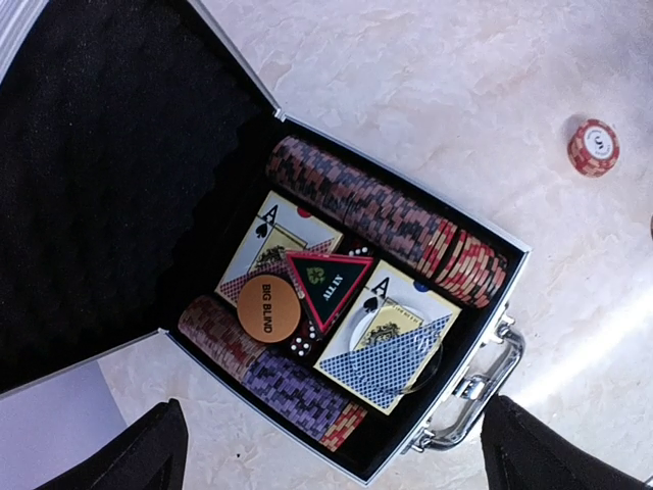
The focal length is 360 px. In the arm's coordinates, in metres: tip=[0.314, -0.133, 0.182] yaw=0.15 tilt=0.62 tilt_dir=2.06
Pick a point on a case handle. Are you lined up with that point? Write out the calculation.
Case handle: at (476, 388)
Spot straight below the gripper: (380, 347)
Error right in the picture ~ 0.069 m
Error up in the picture ~ -0.035 m
Picture right, in the arm's axes = (cos(yaw), sin(yaw)) = (cos(0.15), sin(0.15)) = (0.989, 0.149)
Picture up, in the arm's axes = (-sin(yaw), cos(yaw)) = (-0.149, 0.989)
Move = error right * picture right + error up * picture up = 0.069 * (0.989, 0.149) + (-0.035) * (-0.149, 0.989) = (0.073, -0.024) m
Goal = tip + move = (0.314, -0.133) + (0.073, -0.024) = (0.387, -0.157) m
Length of the move = sqrt(0.073**2 + (-0.024)**2) = 0.077 m
Lined up (within 0.02 m)? 0.077 >= 0.02, so no
